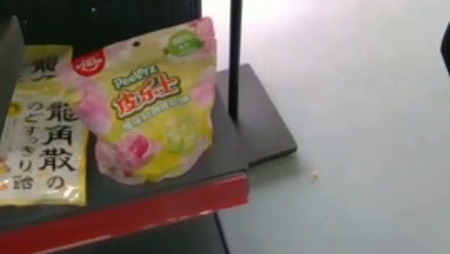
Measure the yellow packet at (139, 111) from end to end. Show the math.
Physical size ≈ 15.4 cm
Edges: (89, 127), (213, 89)
Apparent size = √((213 − 89)² + (127 − 89)²) = 130 px
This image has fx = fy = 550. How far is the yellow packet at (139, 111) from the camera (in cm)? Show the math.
Depth = focal length × physical size / apparent size = 550 × 15.4 / 130 = 65.2 cm
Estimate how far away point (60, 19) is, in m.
0.851
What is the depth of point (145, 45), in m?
0.596
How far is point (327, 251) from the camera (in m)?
1.288
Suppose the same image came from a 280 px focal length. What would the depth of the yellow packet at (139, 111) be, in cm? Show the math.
Depth = focal length × physical size / apparent size = 280 × 15.4 / 130 = 33.2 cm
